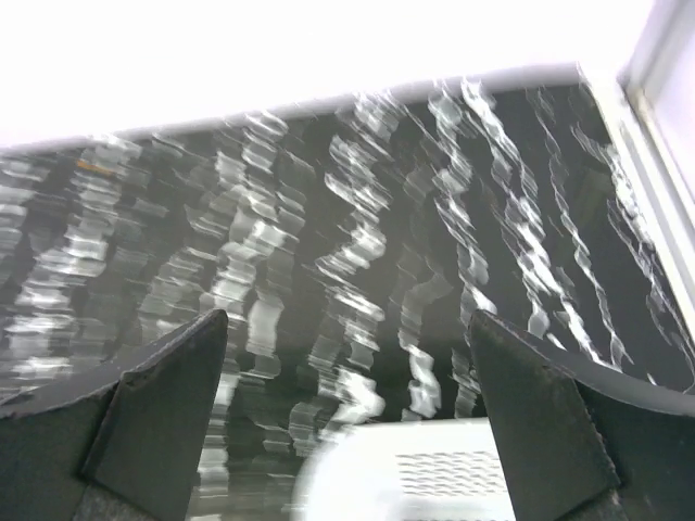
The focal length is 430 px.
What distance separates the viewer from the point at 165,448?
0.102 meters

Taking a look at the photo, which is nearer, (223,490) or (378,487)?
(378,487)

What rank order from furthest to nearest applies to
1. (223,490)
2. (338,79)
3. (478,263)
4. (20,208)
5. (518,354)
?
(20,208), (338,79), (478,263), (223,490), (518,354)

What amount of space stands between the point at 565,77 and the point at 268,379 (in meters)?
0.464

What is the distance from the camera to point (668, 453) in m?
0.057

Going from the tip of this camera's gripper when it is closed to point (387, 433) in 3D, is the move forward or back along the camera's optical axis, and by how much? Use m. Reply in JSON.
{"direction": "forward", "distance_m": 0.093}

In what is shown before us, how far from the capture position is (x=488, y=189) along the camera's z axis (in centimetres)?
43.1

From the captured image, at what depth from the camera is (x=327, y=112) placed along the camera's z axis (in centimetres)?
53.4

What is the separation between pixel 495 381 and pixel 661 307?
305mm

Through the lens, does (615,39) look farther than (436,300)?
Yes

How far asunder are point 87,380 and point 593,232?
1.348 ft

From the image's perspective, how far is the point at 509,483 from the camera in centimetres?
11.4

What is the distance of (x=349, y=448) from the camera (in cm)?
24.0

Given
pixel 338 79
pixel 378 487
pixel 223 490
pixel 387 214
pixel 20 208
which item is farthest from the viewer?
pixel 20 208

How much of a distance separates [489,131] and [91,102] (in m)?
0.492

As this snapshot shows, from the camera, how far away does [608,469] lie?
0.070 metres

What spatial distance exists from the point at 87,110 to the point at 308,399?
479 mm

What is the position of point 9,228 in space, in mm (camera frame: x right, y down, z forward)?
(-440, -47, 539)

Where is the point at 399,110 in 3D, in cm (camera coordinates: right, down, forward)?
(5.7, -18.7, 51.2)

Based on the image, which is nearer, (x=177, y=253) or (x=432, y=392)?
(x=432, y=392)

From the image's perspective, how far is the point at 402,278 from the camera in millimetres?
401

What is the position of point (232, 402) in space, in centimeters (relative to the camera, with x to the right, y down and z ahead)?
(-10.4, 12.0, 37.2)

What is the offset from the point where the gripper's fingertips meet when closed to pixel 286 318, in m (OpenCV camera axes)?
(-0.060, 0.031, 0.254)

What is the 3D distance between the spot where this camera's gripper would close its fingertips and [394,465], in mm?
153

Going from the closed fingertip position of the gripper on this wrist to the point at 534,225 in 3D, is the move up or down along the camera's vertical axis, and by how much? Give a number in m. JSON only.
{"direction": "up", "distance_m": 0.057}

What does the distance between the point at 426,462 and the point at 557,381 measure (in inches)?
7.72

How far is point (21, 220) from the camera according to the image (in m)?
0.542
